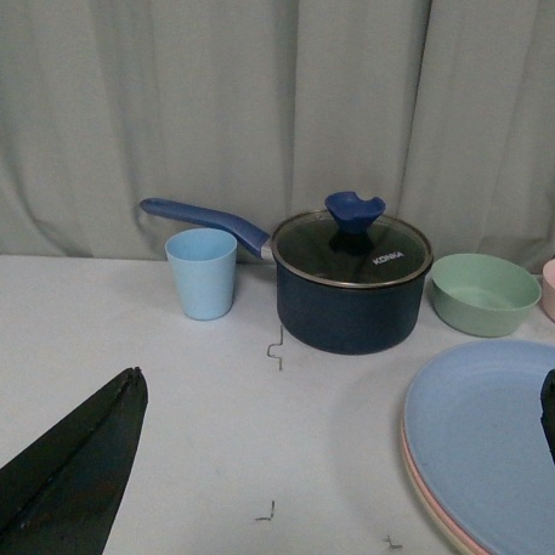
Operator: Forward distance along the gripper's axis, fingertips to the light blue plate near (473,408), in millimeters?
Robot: 229
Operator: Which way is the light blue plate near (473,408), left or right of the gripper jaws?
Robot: right
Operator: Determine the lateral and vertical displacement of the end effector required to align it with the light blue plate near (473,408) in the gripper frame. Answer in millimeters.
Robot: right 152; down 247
